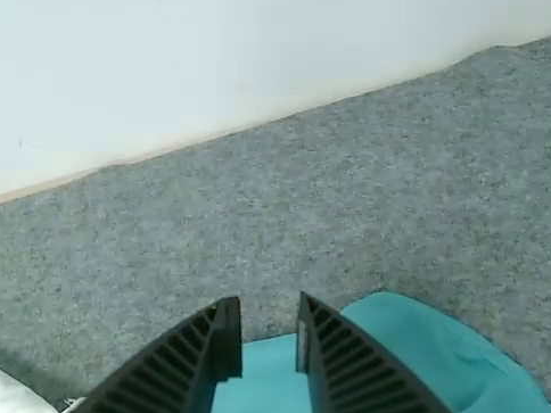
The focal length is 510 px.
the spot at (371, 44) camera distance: 51.7 cm.
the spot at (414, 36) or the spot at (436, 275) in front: The spot at (436, 275).
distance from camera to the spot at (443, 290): 39.8 cm.
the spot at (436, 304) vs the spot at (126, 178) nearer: The spot at (436, 304).
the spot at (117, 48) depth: 44.9 cm.
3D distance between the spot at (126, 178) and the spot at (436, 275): 30.4 cm.
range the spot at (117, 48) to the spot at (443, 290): 33.8 cm.
